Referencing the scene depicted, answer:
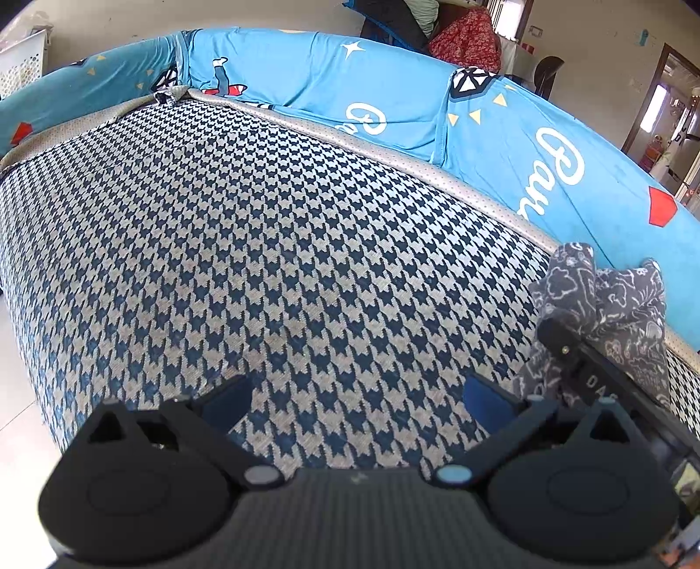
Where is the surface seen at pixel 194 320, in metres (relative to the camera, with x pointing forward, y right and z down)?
(0.242, -0.133, 0.015)

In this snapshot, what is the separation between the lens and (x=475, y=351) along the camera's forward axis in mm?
267

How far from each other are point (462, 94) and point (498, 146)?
90 mm

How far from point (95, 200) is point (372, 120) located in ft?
1.385

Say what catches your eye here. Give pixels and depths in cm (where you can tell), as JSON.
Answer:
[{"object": "bright blue sofa cover", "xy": [394, 88], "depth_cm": 41.2}, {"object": "pale dotted band", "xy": [394, 153]}, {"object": "sofa seat", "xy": [271, 245], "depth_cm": 31.0}]

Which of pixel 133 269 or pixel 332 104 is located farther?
pixel 332 104

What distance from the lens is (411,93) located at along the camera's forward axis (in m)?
0.404

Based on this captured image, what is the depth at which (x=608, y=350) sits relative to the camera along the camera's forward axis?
0.726 ft

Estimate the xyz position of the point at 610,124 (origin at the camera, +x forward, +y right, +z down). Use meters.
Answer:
(2.484, 2.931, -2.065)

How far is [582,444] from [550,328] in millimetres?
169

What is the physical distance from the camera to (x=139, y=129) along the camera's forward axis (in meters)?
0.443

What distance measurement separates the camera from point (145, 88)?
52.7 cm

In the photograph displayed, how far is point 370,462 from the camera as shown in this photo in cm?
19.7

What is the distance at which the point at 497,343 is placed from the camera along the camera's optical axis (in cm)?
27.4

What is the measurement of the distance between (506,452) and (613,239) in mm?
437

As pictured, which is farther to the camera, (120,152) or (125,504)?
(120,152)

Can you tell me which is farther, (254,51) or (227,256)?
(254,51)

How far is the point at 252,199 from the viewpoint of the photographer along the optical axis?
0.350 m
